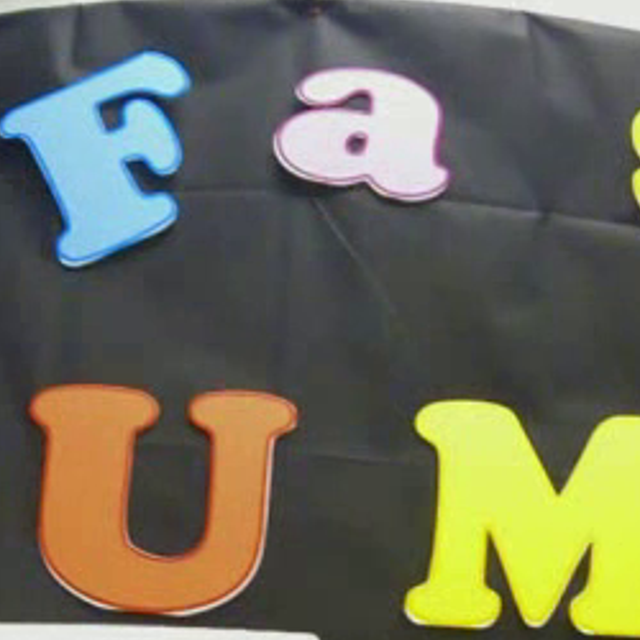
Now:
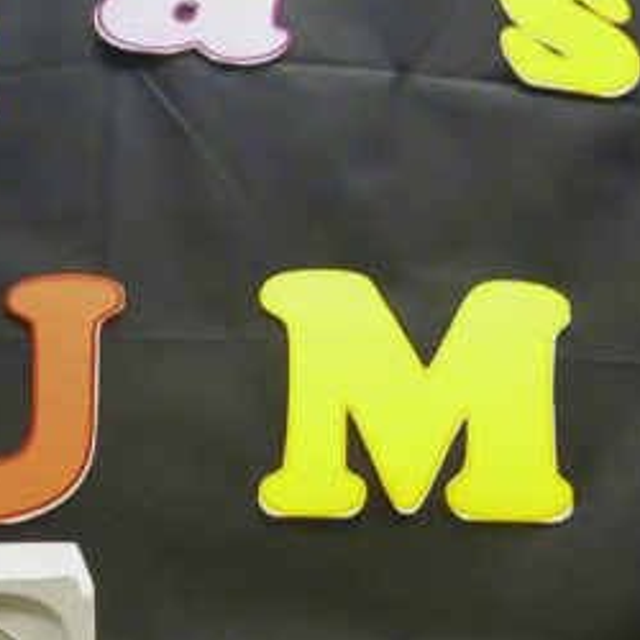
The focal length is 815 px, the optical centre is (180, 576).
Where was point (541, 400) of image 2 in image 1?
out of view
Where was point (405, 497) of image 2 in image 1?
[534, 612]
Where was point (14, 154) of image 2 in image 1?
[197, 270]
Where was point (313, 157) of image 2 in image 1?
[466, 291]
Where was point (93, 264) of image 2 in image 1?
[268, 383]
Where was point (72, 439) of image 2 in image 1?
[242, 543]
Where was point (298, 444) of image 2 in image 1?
[443, 559]
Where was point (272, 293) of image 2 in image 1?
[426, 419]
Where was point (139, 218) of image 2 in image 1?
[310, 341]
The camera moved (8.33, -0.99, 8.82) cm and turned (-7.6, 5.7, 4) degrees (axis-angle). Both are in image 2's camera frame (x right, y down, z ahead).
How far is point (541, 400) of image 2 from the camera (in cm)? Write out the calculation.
Same point in image 1: out of view, so can't triangulate
Estimated depth ≈ 75.7 cm
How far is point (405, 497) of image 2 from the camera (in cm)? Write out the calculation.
Same point in image 1: (534, 612)
Lens distortion: too large to triangulate
Estimated depth ≈ 79.5 cm
